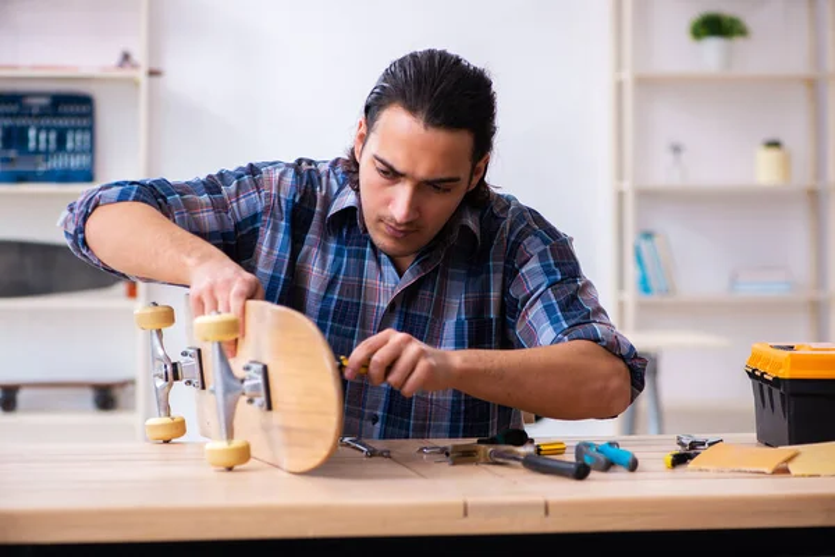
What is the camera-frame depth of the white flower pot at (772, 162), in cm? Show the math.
Opposite edges: (772, 146), (772, 184)
Real size across the view ≈ 11.5 cm
Size in pixels = 184 - 146 = 38 px
Focal length ≈ 1870 px
Distance from the camera = focal length * real size / size in pixels = 1870 * 11.5 / 38 = 565.9 cm
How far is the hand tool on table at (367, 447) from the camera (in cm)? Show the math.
Opposite edges: (341, 438), (390, 457)
Real size across the view ≈ 6.9 cm
Size in pixels = sqrt((390 - 341)^2 + (457 - 438)^2) = 53 px
Distance from the camera = focal length * real size / size in pixels = 1870 * 6.9 / 53 = 243.5 cm
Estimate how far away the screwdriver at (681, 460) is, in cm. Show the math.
Opposite edges: (664, 464), (699, 451)
Real size across the view ≈ 4.9 cm
Size in pixels = sqrt((699 - 664)^2 + (464 - 451)^2) = 37 px
Distance from the camera = focal length * real size / size in pixels = 1870 * 4.9 / 37 = 247.6 cm
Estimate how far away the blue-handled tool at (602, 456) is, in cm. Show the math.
Opposite edges: (574, 456), (637, 458)
Real size across the view ≈ 8.0 cm
Size in pixels = sqrt((637 - 574)^2 + (458 - 456)^2) = 63 px
Distance from the camera = focal length * real size / size in pixels = 1870 * 8.0 / 63 = 237.5 cm
